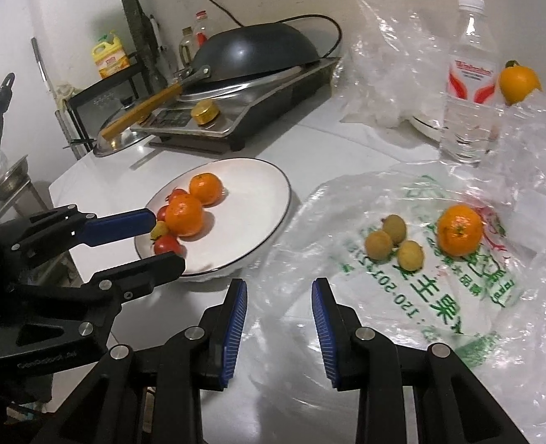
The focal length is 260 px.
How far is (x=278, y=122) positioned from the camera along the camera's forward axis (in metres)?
0.46

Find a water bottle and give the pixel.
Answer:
(469, 84)

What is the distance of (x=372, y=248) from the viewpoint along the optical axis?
0.647 ft

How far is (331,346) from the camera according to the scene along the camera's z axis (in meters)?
0.08

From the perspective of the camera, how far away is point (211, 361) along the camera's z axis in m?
0.07

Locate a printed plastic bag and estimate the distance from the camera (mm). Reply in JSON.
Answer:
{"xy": [428, 291], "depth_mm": 175}

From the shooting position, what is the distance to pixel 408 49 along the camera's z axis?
21.8 centimetres

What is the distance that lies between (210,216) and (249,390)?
0.19 meters

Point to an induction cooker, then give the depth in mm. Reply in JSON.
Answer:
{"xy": [241, 117], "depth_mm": 324}

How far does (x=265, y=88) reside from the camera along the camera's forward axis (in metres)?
0.37

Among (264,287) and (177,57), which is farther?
(177,57)

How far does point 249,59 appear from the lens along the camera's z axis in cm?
40.7

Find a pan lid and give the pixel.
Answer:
(121, 138)

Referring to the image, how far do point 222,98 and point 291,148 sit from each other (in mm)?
152

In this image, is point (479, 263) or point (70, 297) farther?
point (479, 263)

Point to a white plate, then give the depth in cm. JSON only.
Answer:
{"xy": [254, 192], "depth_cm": 29.3}

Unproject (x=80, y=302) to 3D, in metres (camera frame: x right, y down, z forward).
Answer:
(-0.088, 0.037, 0.087)

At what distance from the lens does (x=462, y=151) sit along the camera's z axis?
0.735 ft

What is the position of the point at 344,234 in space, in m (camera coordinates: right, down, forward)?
(0.065, 0.011, 0.227)

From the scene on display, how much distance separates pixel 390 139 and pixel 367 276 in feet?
0.81

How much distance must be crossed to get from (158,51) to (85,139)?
0.48 meters

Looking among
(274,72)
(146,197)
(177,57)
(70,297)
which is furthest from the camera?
(177,57)
